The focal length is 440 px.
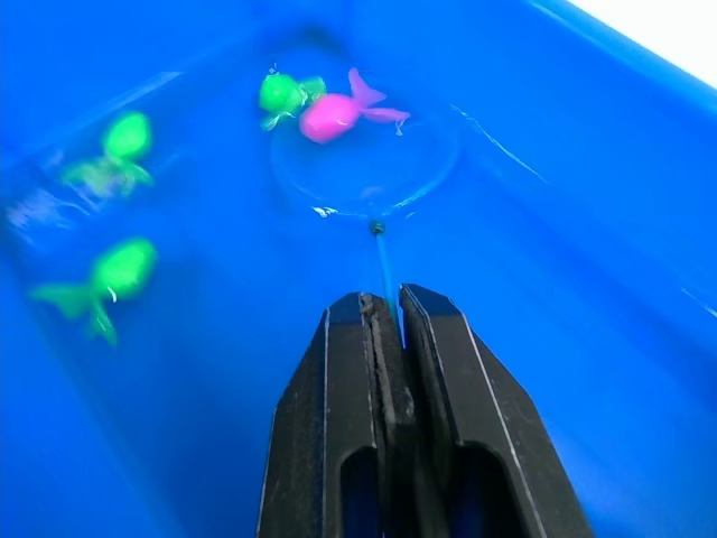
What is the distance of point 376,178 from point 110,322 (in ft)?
0.32

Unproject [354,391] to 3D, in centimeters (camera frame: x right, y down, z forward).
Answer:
(-0.1, 1.8, 6.2)

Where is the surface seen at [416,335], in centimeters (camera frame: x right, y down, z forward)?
(1.0, 1.2, 7.4)

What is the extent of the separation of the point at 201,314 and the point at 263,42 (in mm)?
121

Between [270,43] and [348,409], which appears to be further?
[270,43]

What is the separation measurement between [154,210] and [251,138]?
4.4cm

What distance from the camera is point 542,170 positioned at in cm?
14.8

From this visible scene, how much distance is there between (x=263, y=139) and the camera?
0.17m

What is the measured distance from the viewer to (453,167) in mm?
156

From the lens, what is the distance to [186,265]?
0.15m

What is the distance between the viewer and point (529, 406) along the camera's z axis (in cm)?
6.2

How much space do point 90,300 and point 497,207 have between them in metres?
0.14

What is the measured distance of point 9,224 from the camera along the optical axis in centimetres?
15.2

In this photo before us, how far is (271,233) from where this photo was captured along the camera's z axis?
15.0 centimetres

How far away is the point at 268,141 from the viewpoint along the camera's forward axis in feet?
0.54

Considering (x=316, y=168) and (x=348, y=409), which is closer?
(x=348, y=409)

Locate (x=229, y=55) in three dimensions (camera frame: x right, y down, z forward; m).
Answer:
(-0.054, -0.088, 0.182)

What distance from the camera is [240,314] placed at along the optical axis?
13.6 cm

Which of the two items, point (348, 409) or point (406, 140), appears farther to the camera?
point (406, 140)

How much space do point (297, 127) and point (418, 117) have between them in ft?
0.15
